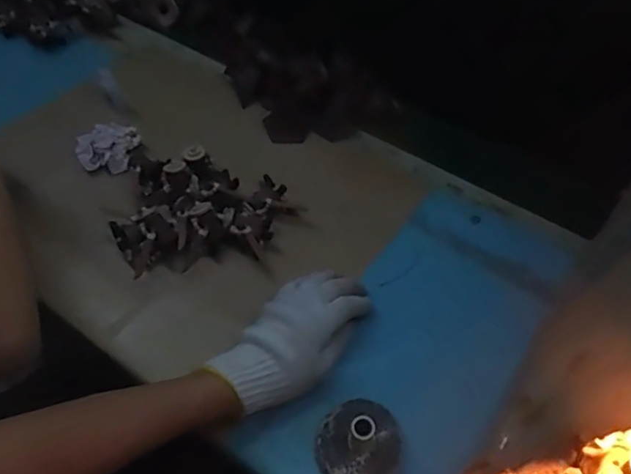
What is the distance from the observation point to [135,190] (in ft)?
2.280

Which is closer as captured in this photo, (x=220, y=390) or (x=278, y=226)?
(x=220, y=390)

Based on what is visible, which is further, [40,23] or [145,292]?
[40,23]

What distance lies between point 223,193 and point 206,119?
0.566 feet

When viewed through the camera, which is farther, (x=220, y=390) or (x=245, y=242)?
(x=245, y=242)

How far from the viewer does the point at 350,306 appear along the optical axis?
566 mm

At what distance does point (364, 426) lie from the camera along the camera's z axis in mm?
473

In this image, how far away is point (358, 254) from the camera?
0.659m

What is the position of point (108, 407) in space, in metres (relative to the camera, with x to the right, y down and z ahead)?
(-0.159, 0.131, 0.432)

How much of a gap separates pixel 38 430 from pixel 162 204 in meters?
0.326

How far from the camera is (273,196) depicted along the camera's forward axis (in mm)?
669

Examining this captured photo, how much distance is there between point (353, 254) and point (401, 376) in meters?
0.160

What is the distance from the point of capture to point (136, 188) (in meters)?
0.695

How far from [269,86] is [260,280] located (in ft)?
1.020

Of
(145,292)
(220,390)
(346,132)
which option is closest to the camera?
(220,390)

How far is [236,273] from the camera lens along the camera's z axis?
629 millimetres

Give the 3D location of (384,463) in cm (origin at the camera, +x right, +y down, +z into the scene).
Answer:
(6.2, 20.2, 48.2)

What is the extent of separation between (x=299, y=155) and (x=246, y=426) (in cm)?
36.9

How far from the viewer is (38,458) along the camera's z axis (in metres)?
0.382

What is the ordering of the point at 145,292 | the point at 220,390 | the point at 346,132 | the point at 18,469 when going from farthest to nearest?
the point at 346,132
the point at 145,292
the point at 220,390
the point at 18,469

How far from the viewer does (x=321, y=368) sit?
20.67 inches

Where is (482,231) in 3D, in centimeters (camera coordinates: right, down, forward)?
(20.8, -0.7, 65.6)

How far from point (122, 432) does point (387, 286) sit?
31.2 cm
